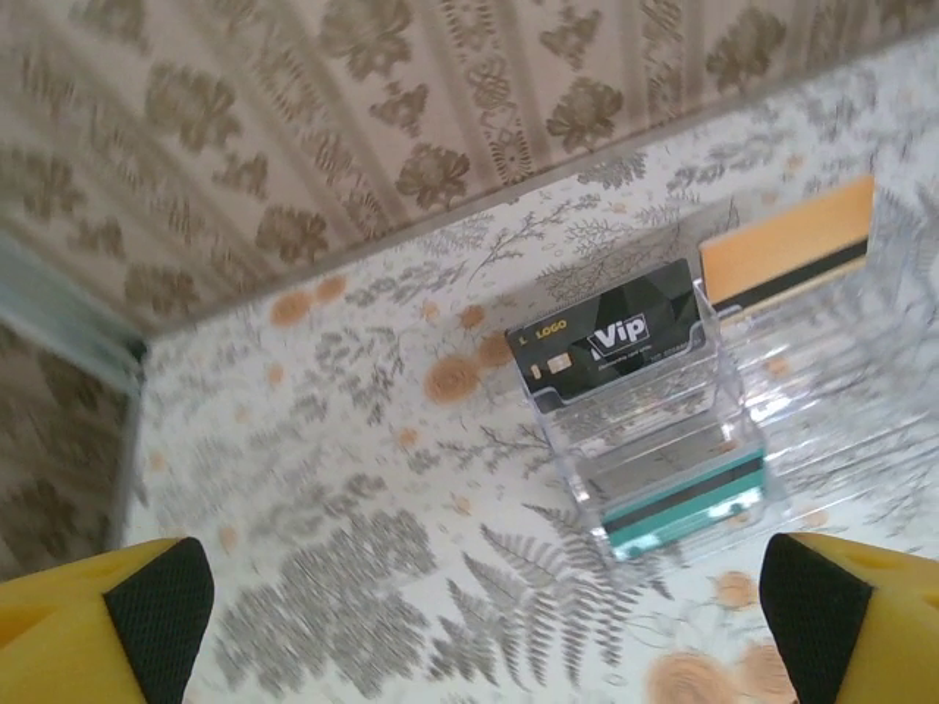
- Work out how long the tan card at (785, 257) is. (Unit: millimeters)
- about 87 millimeters
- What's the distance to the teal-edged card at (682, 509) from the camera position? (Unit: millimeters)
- about 292 millimeters
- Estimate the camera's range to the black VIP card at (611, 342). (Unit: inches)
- about 11.3 inches
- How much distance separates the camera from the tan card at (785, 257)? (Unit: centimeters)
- about 28.0 centimeters
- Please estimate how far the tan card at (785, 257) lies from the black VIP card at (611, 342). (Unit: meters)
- about 0.095 meters
